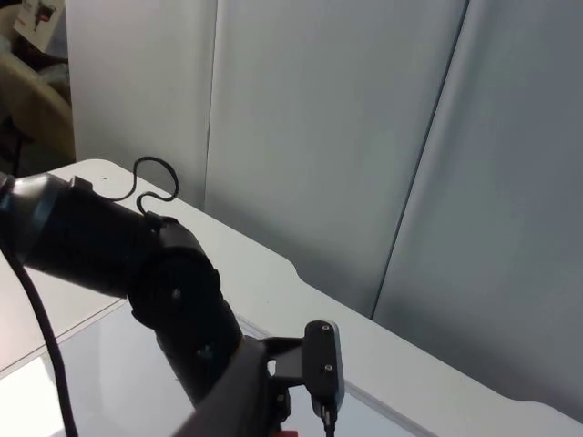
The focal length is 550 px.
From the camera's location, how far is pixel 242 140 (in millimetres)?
941

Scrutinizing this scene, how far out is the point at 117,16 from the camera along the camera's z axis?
999 millimetres

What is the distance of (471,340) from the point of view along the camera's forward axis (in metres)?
0.808

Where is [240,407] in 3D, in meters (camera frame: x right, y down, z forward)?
(-0.008, 0.027, 0.086)

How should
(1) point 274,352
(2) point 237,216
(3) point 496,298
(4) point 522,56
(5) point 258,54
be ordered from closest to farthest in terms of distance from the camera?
(1) point 274,352 < (4) point 522,56 < (3) point 496,298 < (5) point 258,54 < (2) point 237,216

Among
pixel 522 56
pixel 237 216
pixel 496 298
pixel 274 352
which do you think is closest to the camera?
pixel 274 352

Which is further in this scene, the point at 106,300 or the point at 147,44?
the point at 147,44

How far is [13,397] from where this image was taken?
2.010 feet

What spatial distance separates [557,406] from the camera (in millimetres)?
766

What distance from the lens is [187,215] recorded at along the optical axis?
3.243ft

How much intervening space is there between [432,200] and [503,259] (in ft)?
0.391

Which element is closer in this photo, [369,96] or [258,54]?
[369,96]

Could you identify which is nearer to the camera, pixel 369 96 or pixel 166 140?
pixel 369 96

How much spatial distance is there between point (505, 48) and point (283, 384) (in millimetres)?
460

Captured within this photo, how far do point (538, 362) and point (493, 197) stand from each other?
0.241m

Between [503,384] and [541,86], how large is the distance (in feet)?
1.385

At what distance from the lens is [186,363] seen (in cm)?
36.2

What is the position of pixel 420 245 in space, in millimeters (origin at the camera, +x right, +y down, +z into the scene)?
(187, 15, 800)

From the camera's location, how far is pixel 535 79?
0.628 m

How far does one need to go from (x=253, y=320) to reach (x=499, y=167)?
38.3 centimetres

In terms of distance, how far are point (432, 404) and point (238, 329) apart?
0.419 meters

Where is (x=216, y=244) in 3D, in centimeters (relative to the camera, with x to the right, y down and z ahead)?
(-12.5, 1.6, 92.8)

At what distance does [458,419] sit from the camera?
694 millimetres
